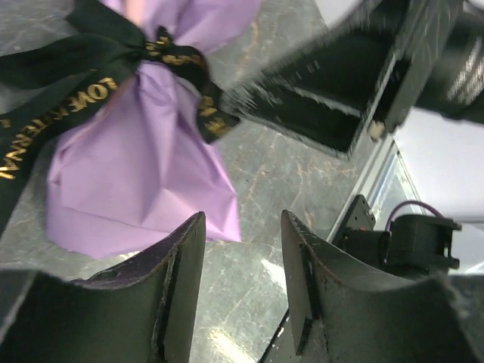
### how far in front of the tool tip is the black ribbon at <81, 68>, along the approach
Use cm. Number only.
9.9

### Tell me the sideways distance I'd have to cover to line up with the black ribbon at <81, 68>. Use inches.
4.2 left

